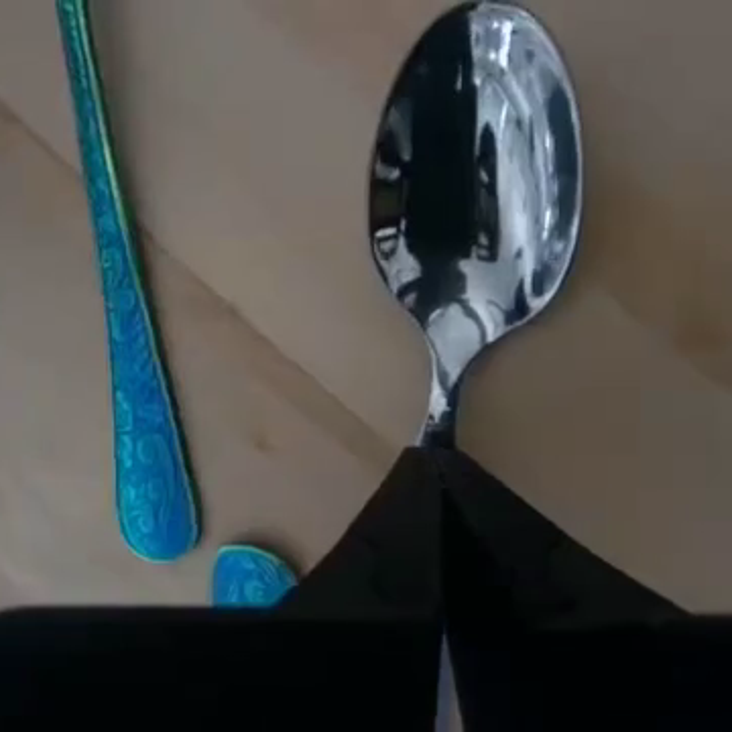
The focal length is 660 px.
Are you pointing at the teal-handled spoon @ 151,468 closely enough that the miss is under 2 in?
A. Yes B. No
B
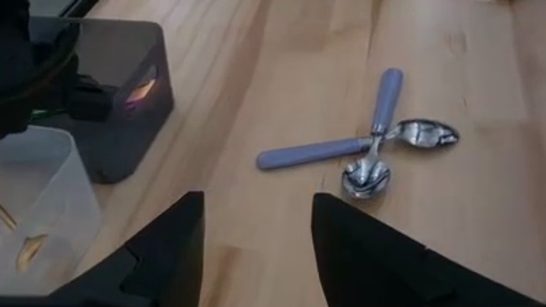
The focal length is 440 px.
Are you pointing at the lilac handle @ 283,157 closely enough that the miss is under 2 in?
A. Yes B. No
B
